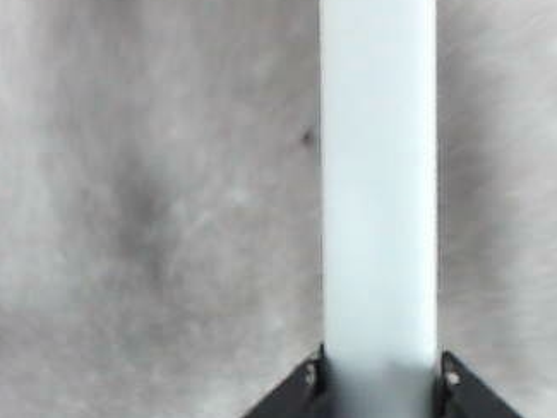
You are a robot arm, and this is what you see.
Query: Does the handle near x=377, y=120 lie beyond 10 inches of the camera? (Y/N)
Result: N
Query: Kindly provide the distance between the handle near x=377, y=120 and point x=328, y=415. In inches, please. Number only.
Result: 1.8
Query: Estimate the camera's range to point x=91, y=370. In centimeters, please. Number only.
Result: 18.2
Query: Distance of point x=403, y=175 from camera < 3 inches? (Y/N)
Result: N
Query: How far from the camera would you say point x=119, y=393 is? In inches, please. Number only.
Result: 7.1
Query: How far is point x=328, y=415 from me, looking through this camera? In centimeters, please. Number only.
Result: 12.2
